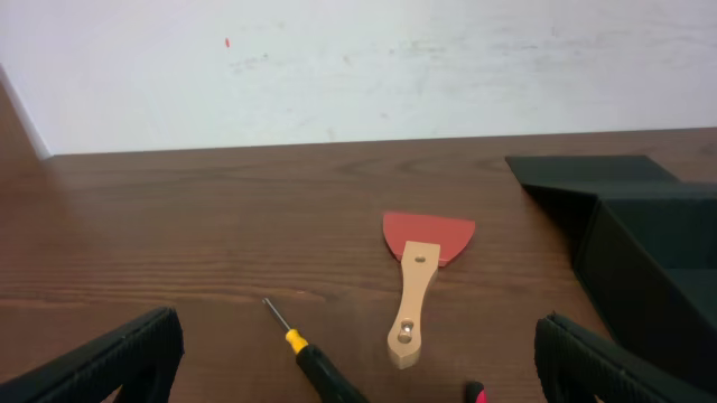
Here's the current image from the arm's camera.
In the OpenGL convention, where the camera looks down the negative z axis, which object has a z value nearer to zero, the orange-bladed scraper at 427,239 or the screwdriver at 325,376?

The screwdriver.

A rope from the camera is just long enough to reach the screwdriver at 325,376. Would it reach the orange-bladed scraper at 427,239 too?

No.

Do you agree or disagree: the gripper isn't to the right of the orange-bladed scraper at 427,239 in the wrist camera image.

Agree.

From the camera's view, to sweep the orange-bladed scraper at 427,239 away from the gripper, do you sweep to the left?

No.

